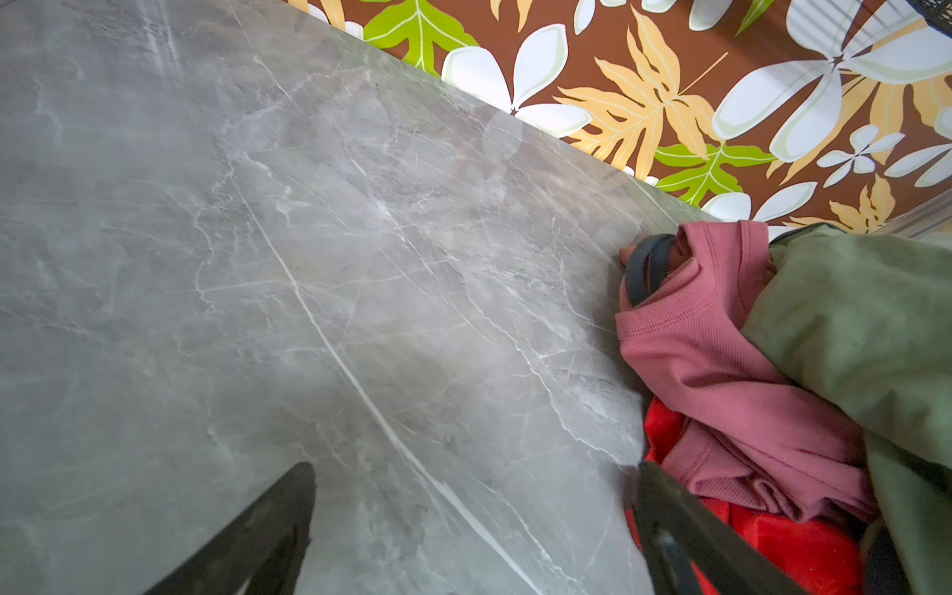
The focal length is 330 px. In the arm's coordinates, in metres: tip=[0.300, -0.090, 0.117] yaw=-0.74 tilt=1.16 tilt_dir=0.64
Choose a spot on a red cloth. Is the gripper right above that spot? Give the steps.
Red cloth: at (811, 550)
Going straight down, the gripper lands at: (388, 525)
Error right in the image ~ 0.249 m
Error up in the image ~ -0.011 m
Image right, in the arm's axes = (cos(yaw), sin(yaw)) = (cos(-0.74), sin(-0.74)) = (0.738, -0.674)
Image up, in the arm's axes = (-sin(yaw), cos(yaw)) = (0.674, 0.738)
Move = error right * image right + error up * image up = 0.249 * (0.738, -0.674) + (-0.011) * (0.674, 0.738) = (0.176, -0.176) m
New position = tip + move = (0.300, -0.090) + (0.176, -0.176) = (0.476, -0.266) m
Length of the move = sqrt(0.176**2 + (-0.176)**2) = 0.249 m
Lined up (within 0.02 m)? 0.249 >= 0.02, so no
